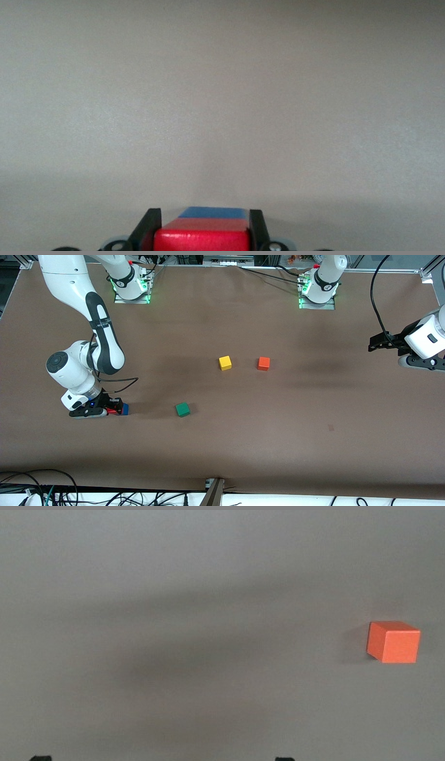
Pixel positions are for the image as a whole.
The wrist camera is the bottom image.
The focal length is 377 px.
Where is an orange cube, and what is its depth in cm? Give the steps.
Position in the image: (393, 642)
Opposite edges: (393, 621), (393, 663)
Size in pixels = 663 − 621 = 42 px
True size ≈ 6.2 cm
Distance from the camera = focal length × true size / size in pixels = 377 × 6.2 / 42 = 55.7 cm
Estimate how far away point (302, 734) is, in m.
0.614
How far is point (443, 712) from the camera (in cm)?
61.2
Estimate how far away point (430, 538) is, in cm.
53.5
